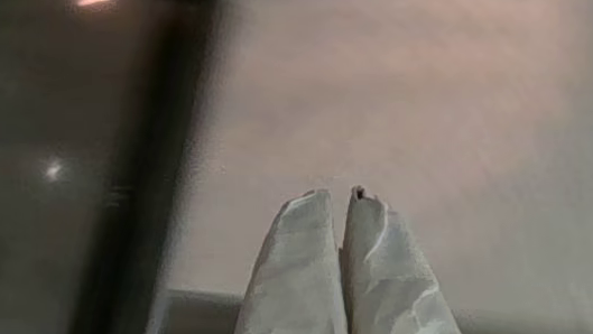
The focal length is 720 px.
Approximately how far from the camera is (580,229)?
0.41 meters

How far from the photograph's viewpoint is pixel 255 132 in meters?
0.51

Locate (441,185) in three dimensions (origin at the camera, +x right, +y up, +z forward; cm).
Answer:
(8.8, -1.2, 44.8)

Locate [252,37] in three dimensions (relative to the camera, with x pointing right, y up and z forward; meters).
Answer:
(-0.032, 0.091, 0.534)

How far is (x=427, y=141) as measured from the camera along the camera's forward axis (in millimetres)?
461

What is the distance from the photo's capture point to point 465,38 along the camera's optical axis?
476 mm

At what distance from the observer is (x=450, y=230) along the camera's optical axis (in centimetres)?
43.7

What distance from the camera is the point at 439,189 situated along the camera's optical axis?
44.8 cm

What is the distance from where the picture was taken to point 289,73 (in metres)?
0.51

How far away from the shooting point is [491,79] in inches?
18.15

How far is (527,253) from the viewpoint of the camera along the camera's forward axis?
417 mm
